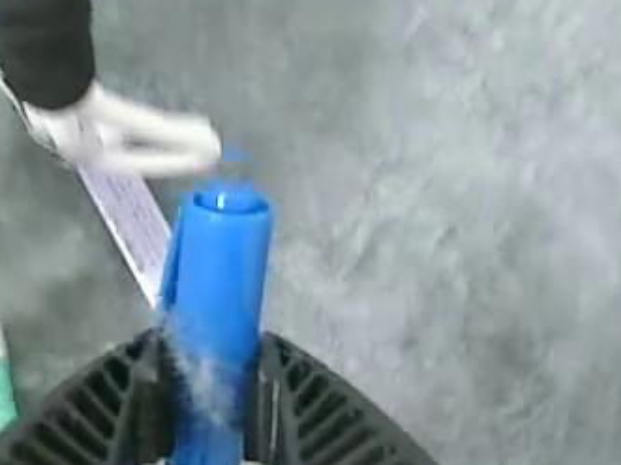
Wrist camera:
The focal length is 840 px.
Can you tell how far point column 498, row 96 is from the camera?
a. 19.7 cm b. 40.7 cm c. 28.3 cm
c.

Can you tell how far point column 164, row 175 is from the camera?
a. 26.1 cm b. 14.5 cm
a.

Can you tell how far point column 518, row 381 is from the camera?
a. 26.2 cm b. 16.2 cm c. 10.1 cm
a.

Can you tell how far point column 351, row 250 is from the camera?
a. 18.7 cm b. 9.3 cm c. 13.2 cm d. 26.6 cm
d.

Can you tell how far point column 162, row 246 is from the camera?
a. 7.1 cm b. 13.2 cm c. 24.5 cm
c.

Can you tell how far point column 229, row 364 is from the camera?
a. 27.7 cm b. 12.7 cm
b.

